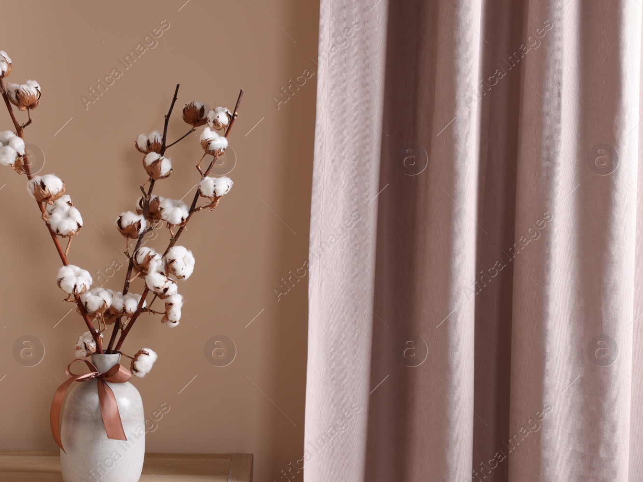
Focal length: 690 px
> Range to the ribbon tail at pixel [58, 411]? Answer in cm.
The ribbon tail at pixel [58, 411] sits 89.8 cm from the camera.
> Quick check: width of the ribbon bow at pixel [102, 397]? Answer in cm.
The true width of the ribbon bow at pixel [102, 397] is 12.4 cm.
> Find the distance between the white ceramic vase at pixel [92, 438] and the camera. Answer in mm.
Looking through the camera, the white ceramic vase at pixel [92, 438] is about 895 mm away.
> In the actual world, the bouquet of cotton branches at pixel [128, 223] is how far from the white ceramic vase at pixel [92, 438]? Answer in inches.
The white ceramic vase at pixel [92, 438] lies at a distance from the bouquet of cotton branches at pixel [128, 223] of about 11.5 in.
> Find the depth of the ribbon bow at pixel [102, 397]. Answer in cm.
The camera sees the ribbon bow at pixel [102, 397] at a depth of 89.4 cm.
